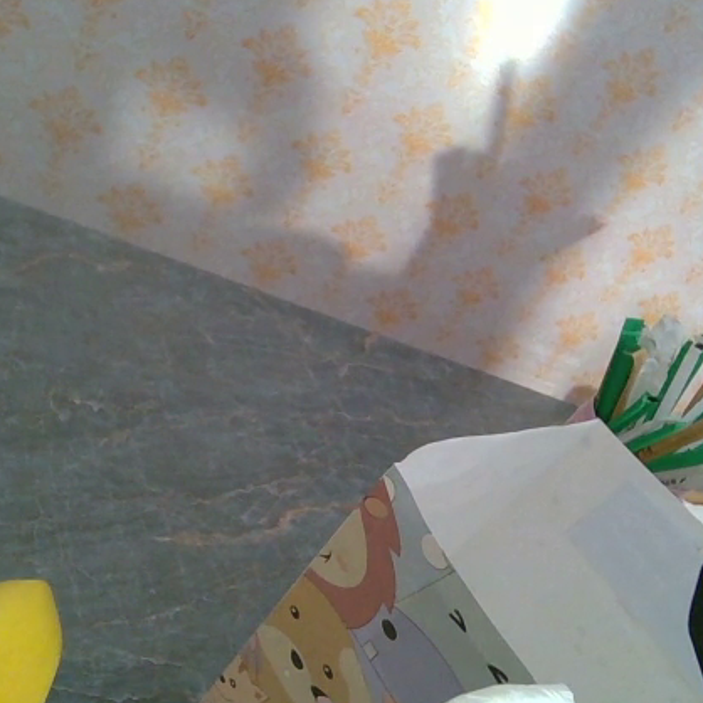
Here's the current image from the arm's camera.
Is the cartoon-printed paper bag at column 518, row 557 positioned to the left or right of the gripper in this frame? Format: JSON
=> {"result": "right"}
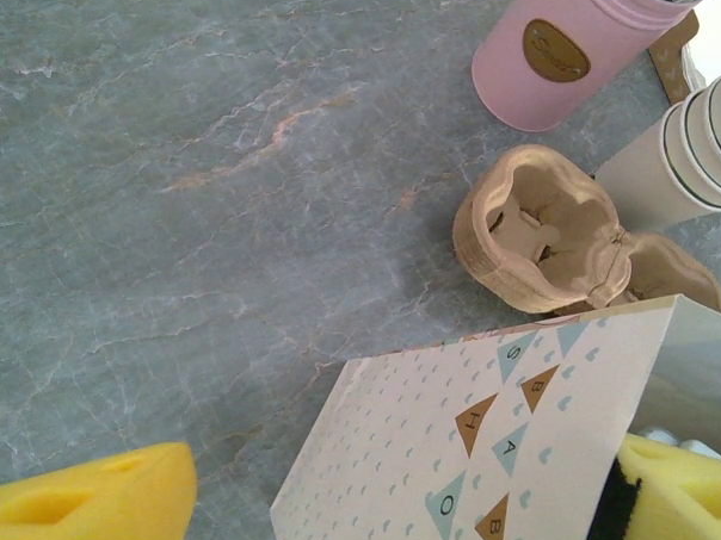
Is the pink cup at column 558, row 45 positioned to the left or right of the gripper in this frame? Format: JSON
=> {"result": "right"}
